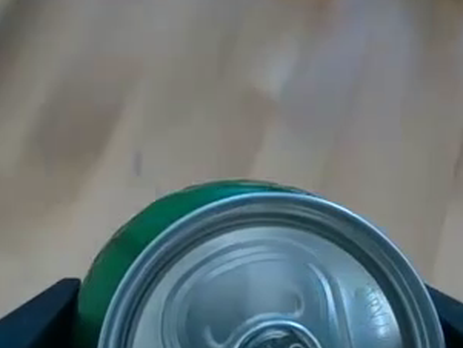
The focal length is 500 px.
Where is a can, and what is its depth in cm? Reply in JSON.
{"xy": [262, 341], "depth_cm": 7.8}
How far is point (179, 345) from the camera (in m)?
0.077
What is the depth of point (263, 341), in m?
0.078
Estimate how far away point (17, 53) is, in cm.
32.6
